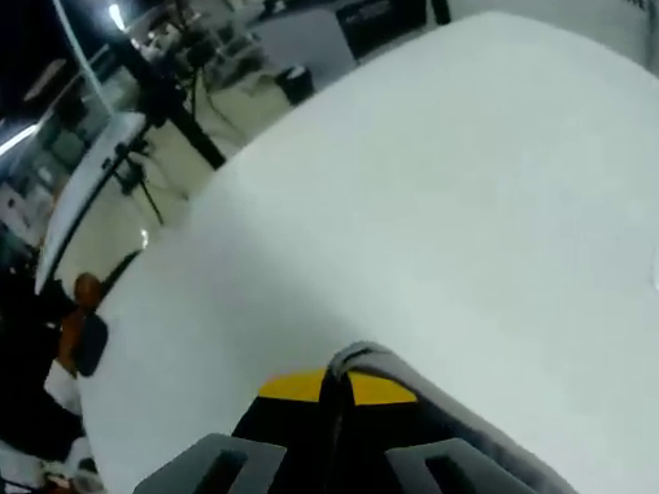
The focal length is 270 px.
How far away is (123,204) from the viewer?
221.9 centimetres

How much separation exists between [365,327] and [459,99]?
267 mm

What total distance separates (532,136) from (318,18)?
1.82 m

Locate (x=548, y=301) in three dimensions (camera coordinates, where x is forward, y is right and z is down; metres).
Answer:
(0.129, 0.137, 0.034)

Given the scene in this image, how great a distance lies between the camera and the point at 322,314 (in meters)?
0.18

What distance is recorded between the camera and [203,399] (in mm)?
176

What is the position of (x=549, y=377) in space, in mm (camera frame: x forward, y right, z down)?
(107, 128, 76)

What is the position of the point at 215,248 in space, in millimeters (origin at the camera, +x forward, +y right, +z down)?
(258, -113, 1)

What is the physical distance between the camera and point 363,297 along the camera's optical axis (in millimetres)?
179

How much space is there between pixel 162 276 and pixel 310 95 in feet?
6.42

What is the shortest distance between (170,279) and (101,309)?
0.18 meters

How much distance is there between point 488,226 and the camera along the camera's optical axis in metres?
0.17

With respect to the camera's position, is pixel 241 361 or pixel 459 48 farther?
pixel 459 48

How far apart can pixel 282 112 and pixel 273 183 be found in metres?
1.95

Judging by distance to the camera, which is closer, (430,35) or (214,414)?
(214,414)

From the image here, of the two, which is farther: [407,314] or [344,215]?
[344,215]

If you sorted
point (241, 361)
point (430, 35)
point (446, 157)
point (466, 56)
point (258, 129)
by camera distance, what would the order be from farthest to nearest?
point (258, 129)
point (430, 35)
point (466, 56)
point (446, 157)
point (241, 361)

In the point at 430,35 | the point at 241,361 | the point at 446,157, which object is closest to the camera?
the point at 241,361

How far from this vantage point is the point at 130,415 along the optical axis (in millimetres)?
187

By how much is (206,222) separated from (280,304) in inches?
5.97

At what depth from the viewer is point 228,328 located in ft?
0.67

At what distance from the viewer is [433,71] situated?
11.88 inches

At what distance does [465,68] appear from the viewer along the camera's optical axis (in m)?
0.29
